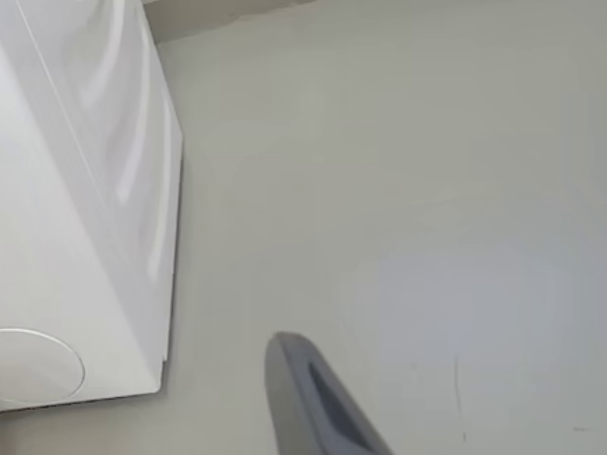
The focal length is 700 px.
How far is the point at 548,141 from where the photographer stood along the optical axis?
0.751 metres

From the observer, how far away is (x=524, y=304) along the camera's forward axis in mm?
605

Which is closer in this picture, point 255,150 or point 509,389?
point 509,389

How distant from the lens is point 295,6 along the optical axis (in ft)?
3.624

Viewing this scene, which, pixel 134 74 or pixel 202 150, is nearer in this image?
pixel 134 74

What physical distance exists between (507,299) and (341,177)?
228mm

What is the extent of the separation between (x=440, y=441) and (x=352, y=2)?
729 mm

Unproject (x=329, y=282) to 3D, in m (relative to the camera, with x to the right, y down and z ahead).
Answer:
(0.022, 0.050, 0.657)

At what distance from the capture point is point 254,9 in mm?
1097

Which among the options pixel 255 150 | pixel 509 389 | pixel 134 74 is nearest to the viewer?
pixel 509 389

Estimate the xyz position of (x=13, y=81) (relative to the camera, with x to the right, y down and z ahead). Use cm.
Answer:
(-16.4, -8.6, 37.8)

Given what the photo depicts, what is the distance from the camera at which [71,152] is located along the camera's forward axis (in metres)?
0.450

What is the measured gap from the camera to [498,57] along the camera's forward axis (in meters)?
0.886

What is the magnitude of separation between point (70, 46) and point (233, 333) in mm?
290

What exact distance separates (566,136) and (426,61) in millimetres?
219

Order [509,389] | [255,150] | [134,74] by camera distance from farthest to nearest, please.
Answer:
1. [255,150]
2. [134,74]
3. [509,389]

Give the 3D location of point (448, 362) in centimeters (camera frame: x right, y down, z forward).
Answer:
(10.5, 10.2, 57.3)

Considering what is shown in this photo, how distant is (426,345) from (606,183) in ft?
0.763

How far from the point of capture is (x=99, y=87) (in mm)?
536

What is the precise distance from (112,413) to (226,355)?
0.111 m

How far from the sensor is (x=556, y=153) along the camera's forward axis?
28.95 inches

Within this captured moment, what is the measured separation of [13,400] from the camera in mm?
571
